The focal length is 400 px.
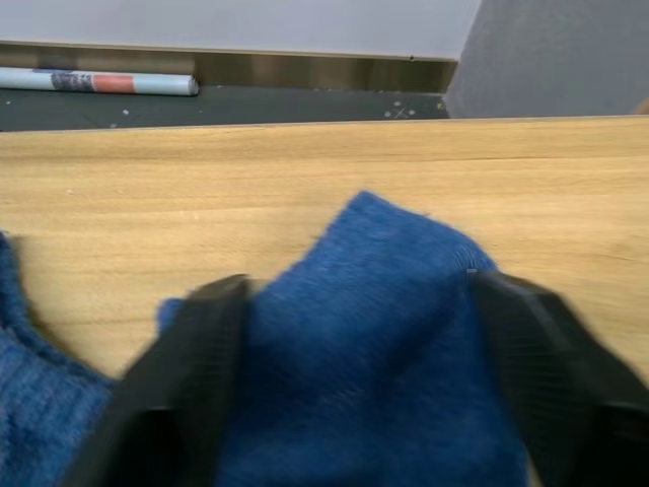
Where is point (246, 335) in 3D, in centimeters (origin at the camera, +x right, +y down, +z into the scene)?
(-1.9, 2.3, 9.5)

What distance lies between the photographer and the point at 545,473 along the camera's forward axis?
72 mm

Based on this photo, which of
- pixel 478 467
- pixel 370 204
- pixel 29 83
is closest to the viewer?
pixel 478 467

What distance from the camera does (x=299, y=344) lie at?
9.5 centimetres

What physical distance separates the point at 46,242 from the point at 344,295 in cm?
10.4

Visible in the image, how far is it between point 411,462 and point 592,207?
12.0 cm

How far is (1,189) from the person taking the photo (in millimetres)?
142

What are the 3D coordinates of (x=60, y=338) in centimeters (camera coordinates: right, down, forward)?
(-7.6, 2.9, 11.2)

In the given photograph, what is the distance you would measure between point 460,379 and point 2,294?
0.126 m

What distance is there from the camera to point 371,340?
97 mm

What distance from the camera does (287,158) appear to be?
0.154 m

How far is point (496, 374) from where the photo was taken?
8.5 centimetres

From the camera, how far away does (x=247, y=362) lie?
0.092 metres

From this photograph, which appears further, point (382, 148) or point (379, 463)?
point (382, 148)

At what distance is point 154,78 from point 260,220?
3.236 feet

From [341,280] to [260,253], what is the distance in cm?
3.8

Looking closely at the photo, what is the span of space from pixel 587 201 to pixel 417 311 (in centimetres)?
9.8

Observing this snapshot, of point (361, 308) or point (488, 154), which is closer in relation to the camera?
point (361, 308)

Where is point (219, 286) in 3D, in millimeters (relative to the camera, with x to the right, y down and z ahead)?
(-24, 11, 88)

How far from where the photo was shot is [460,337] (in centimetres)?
9.8

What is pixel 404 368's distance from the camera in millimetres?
97

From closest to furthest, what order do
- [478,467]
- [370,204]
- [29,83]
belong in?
1. [478,467]
2. [370,204]
3. [29,83]

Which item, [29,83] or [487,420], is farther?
[29,83]
